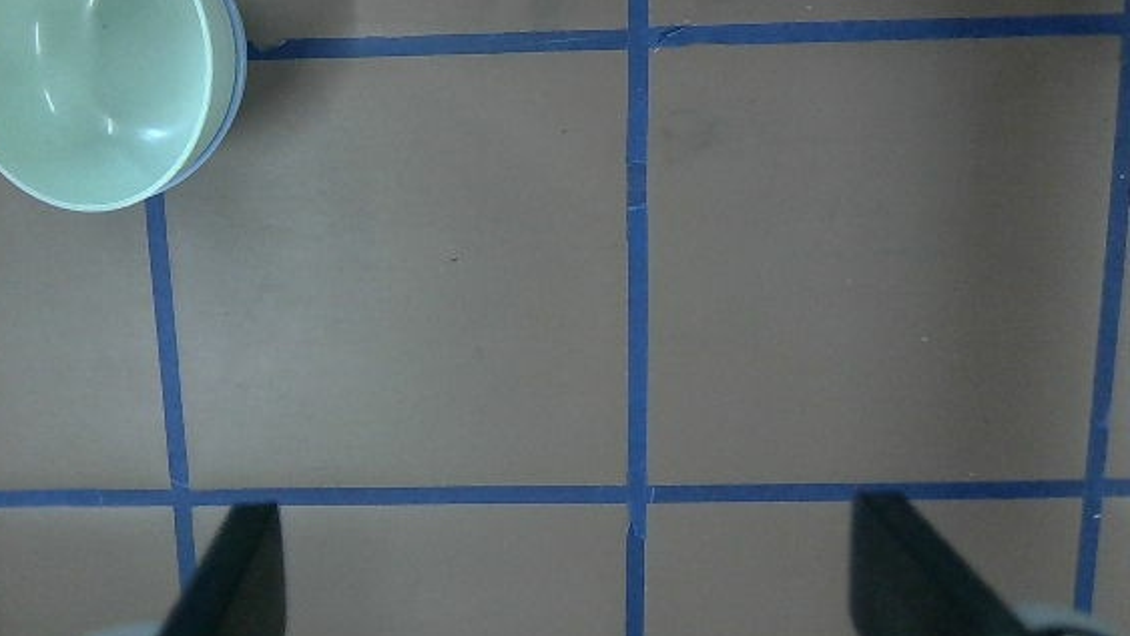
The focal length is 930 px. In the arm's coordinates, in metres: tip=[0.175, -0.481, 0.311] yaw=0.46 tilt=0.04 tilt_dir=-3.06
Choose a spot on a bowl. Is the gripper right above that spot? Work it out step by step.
Bowl: at (93, 27)
Spot straight below the gripper: (542, 236)
Gap right in the picture: about -0.219 m
Gap up in the picture: about 0.111 m
Picture right, in the arm's axes = (cos(yaw), sin(yaw)) = (cos(0.46), sin(0.46)) = (0.896, 0.444)
Picture up, in the arm's axes = (-sin(yaw), cos(yaw)) = (-0.444, 0.896)
Move = gap right * picture right + gap up * picture up = -0.219 * (0.896, 0.444) + 0.111 * (-0.444, 0.896) = (-0.246, 0.002) m
Target = tip + move = (0.175, -0.481) + (-0.246, 0.002) = (-0.071, -0.479) m
Distance to move = sqrt((-0.246)^2 + 0.002^2) = 0.246 m
Lined up (within 0.02 m)? 0.246 >= 0.02, so no
